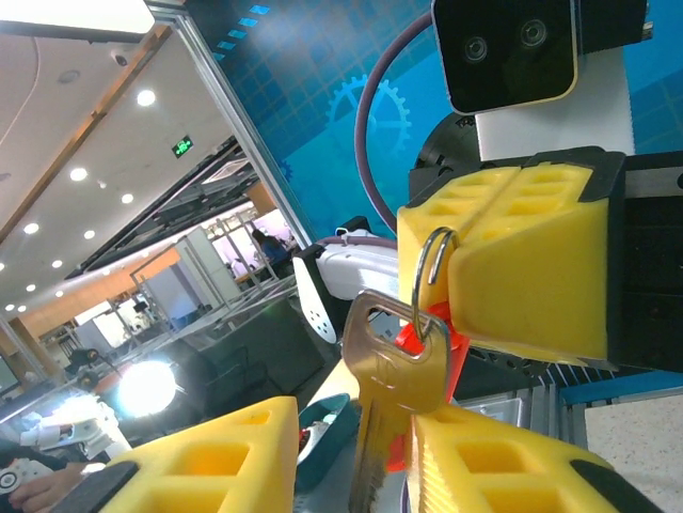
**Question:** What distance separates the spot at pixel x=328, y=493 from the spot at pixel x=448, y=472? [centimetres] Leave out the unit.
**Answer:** 84.5

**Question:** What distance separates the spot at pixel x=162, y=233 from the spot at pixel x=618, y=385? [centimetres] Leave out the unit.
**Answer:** 491.1

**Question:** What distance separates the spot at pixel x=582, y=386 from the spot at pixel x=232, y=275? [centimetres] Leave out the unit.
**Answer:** 458.9

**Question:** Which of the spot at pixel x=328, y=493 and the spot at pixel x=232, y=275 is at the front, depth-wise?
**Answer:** spot at pixel x=328, y=493

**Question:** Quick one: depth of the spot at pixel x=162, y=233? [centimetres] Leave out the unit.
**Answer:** 484.4

